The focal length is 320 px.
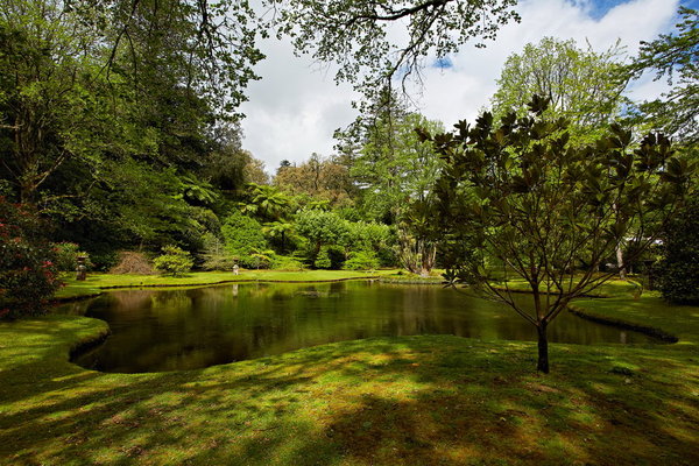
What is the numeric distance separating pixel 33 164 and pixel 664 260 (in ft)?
86.9

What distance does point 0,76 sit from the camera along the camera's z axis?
12.9m

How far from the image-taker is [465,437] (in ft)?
9.34

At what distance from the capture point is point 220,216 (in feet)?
119

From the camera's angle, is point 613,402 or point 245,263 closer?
point 613,402

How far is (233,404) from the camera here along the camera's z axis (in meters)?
3.95

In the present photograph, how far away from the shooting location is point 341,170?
5312 cm

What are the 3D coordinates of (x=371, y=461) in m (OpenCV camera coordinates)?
(0.17, 1.81, 2.56)

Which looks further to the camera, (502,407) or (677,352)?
(677,352)

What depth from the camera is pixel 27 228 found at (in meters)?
9.96

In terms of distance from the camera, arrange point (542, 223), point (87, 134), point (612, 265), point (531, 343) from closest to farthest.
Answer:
point (542, 223) < point (531, 343) < point (87, 134) < point (612, 265)

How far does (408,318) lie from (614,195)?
965 cm

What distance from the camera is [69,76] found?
14523 millimetres

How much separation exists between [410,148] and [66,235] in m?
31.0

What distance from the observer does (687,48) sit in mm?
8680

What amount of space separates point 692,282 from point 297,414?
14.3 metres

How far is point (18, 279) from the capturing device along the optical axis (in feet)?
29.7

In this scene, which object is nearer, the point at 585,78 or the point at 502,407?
the point at 502,407

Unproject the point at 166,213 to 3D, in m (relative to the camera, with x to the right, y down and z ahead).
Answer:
(-14.81, -1.55, 26.19)

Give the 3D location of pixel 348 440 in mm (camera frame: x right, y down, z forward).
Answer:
(-5, 1866, 2910)

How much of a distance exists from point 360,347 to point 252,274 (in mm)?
22415

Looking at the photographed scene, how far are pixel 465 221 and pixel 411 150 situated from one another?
33.6 metres

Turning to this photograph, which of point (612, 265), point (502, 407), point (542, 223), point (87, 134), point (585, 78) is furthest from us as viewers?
point (612, 265)
